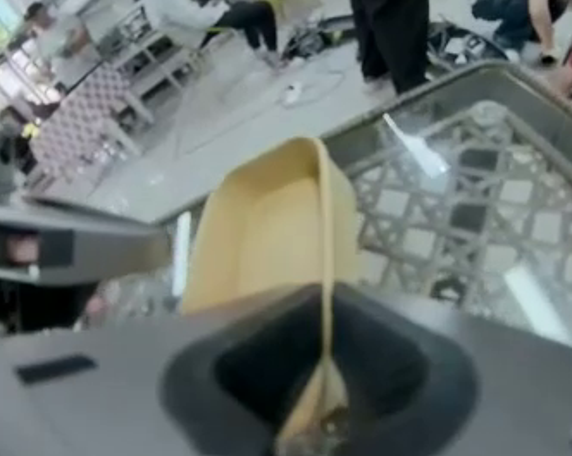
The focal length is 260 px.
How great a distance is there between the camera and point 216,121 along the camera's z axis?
1732mm

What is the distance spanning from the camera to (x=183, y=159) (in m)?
1.705

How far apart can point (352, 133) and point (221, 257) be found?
0.177m

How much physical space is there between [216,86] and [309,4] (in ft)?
4.058

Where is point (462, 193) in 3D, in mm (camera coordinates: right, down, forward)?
(141, -22, 178)

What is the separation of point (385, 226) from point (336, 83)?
138.8 centimetres

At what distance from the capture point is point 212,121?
5.764 ft

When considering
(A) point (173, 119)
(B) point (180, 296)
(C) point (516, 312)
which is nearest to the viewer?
(C) point (516, 312)

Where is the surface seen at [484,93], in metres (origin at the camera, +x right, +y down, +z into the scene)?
(0.199, -0.126, 0.187)

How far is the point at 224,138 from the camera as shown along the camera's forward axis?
1.577 metres

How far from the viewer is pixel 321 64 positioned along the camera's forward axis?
1467 millimetres

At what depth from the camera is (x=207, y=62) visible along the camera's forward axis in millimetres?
2463

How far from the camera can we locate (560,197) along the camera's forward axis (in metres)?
0.131

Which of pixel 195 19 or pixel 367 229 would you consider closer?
pixel 367 229

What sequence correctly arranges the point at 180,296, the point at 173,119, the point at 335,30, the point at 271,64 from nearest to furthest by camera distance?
1. the point at 180,296
2. the point at 335,30
3. the point at 271,64
4. the point at 173,119

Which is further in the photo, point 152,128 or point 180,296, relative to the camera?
point 152,128

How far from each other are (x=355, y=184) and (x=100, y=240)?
199 mm

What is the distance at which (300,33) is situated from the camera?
5.213 feet

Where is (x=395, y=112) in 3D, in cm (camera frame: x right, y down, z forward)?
(11.4, -11.7, 23.3)

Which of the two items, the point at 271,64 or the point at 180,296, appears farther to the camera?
the point at 271,64

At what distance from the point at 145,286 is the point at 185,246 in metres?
0.077

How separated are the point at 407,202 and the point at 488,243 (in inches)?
2.85

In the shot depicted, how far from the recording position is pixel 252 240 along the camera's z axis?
0.677ft
